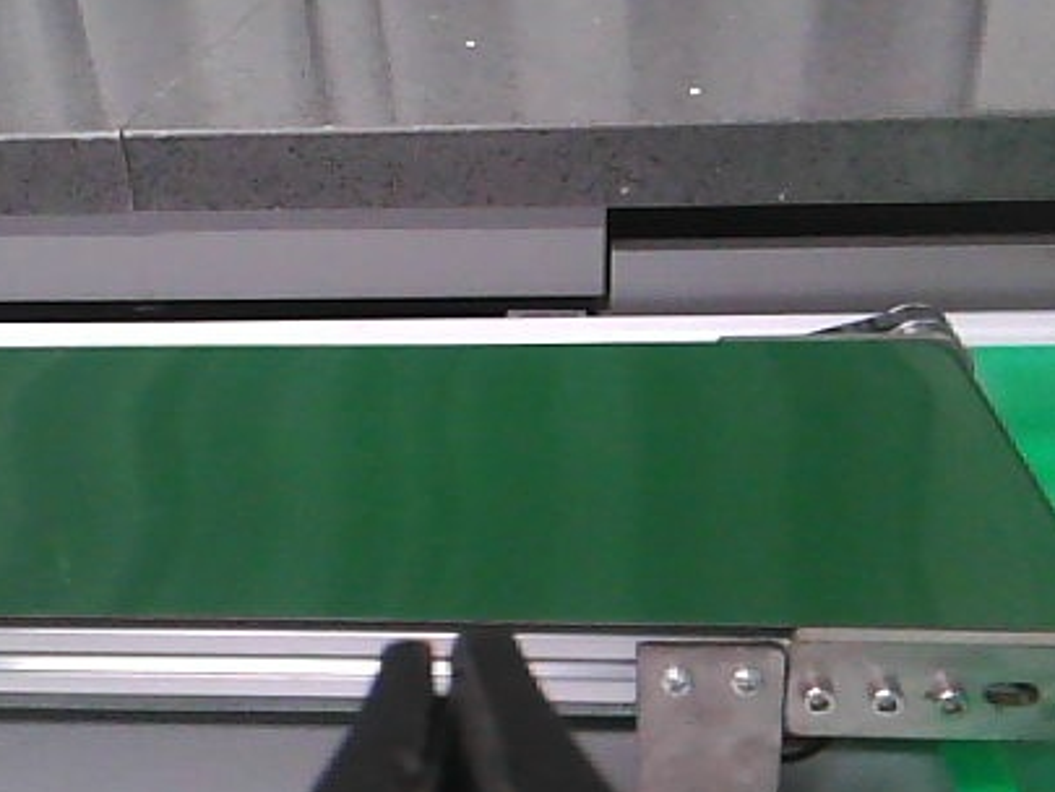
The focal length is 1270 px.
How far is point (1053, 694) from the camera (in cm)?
28.9
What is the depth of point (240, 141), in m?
0.586
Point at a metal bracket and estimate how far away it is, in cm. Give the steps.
Pixel: (709, 696)
Endpoints: (639, 754), (780, 754)
Span in pixels = 780 - 639 = 141 px
Physical span ≈ 3.4 cm
Distance = focal length · physical span / span in pixels = 1270 · 3.4 / 141 = 30.6 cm
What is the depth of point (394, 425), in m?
0.394
